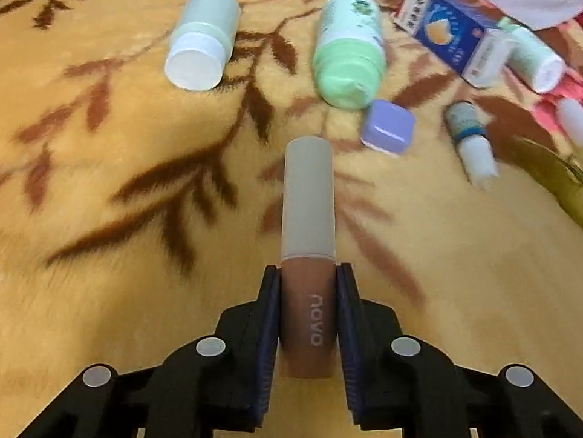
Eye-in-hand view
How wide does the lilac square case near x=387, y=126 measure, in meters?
0.033 m.

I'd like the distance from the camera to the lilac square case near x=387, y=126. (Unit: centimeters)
22.2 cm.

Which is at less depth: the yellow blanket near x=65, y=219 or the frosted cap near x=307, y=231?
The frosted cap.

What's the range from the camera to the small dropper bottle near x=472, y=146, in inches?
9.1 in.

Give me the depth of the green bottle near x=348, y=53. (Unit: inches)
8.6 in.

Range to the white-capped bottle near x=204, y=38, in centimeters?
20.2 cm.

